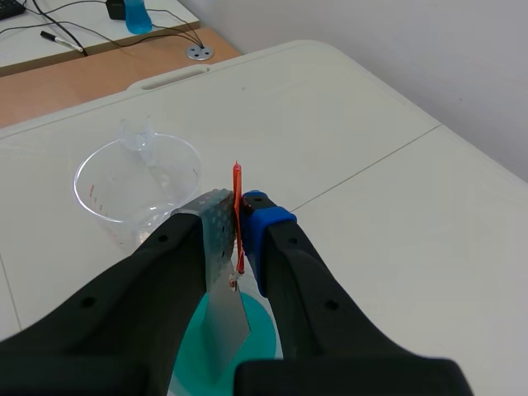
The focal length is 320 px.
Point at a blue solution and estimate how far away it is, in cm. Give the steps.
Position in the image: (138, 21)
Endpoints: (125, 17), (148, 16)
Span in the image = sqrt((148 - 125)^2 + (17 - 16)^2) = 23 px
Physical span: about 6.1 cm
Distance from the camera = focal length * physical span / span in the image = 320 * 6.1 / 23 = 84.9 cm
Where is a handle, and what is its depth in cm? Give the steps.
Position in the image: (180, 74)
Endpoints: (128, 90), (208, 66)
Span in the image = sqrt((208 - 128)^2 + (90 - 66)^2) = 84 px
Physical span: about 12.5 cm
Distance from the camera = focal length * physical span / span in the image = 320 * 12.5 / 84 = 47.6 cm
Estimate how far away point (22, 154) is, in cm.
35.9
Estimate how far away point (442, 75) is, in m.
0.51
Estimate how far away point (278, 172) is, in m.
0.39
